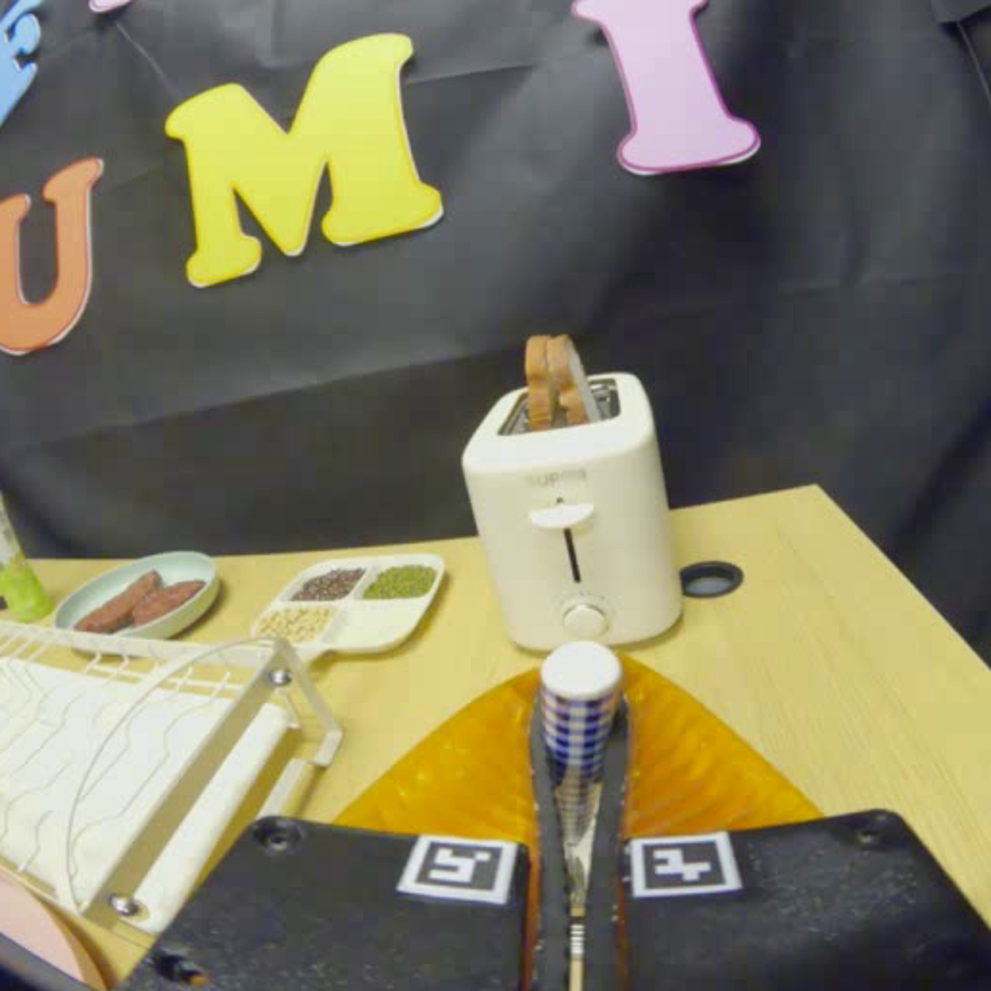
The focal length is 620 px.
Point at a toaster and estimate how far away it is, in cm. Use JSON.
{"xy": [567, 484], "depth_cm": 36.1}
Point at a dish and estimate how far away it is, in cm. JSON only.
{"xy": [183, 567], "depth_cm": 59.6}
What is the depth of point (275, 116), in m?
0.60
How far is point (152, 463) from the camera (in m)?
0.69
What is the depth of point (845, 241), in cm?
65.4
